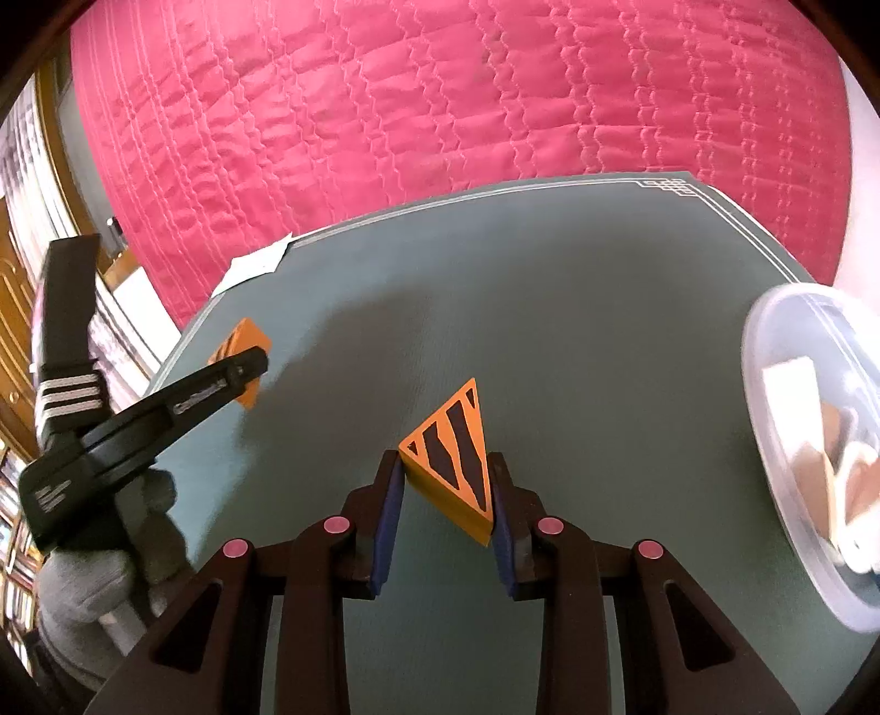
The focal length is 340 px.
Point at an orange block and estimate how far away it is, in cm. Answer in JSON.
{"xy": [444, 455], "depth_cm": 10.5}
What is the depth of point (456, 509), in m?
0.100
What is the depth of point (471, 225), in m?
0.341
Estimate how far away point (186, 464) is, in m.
0.212
